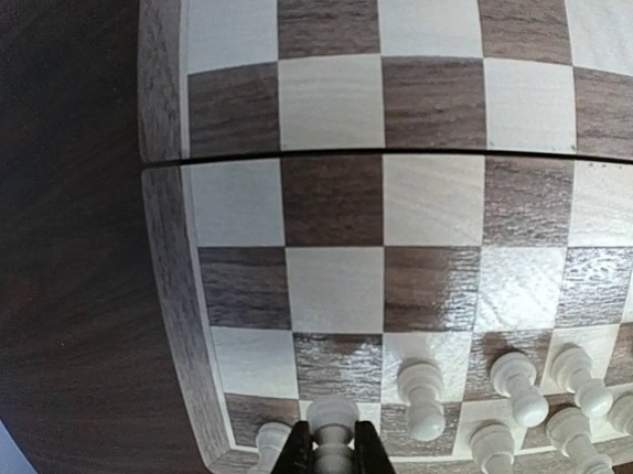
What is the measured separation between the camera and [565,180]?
0.318 feet

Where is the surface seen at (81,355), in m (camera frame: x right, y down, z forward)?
(-0.138, 0.068, 0.180)

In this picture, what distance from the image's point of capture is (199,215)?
0.12 meters

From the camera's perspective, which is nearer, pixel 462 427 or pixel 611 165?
pixel 611 165

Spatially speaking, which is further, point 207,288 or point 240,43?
point 207,288

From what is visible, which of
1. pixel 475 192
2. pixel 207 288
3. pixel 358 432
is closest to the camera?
pixel 358 432

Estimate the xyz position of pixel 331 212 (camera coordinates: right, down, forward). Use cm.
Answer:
(0.4, -0.7, 11.2)

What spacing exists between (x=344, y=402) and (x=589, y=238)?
9.4 centimetres

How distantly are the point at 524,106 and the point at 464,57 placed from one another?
0.91 inches

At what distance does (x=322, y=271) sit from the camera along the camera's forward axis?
0.382ft

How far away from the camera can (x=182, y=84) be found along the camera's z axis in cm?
11.0

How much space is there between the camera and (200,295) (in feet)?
0.41

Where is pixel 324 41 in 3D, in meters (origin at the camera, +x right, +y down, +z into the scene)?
(0.002, -0.058, 0.100)

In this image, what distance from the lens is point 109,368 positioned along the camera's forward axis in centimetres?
17.8

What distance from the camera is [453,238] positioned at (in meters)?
0.11

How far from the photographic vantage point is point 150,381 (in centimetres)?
17.4

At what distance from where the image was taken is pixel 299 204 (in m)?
0.11

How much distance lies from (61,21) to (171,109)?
11.0cm

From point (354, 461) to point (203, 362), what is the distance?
0.08 metres

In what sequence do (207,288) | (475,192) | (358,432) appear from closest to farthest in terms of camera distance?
(358,432) → (475,192) → (207,288)

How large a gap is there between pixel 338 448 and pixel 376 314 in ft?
0.15

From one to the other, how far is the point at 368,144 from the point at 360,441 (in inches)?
3.15

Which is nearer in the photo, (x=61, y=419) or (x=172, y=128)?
(x=172, y=128)
